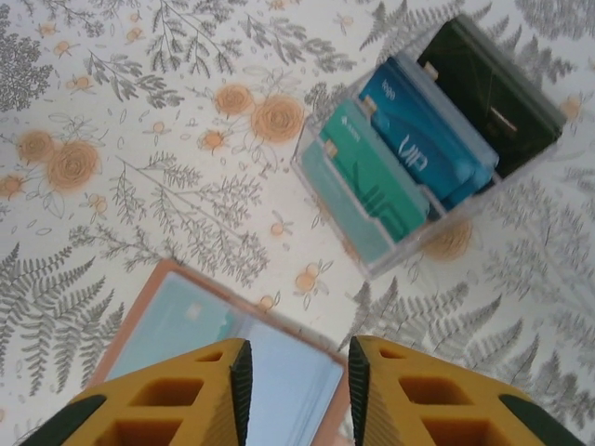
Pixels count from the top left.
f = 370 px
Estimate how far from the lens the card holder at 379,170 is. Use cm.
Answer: ~21.8 cm
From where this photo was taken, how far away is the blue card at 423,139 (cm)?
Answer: ~21.0 cm
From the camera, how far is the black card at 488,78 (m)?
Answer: ~0.195 m
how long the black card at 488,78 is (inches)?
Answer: ~3.5 in
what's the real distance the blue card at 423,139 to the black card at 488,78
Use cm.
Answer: ~4.5 cm
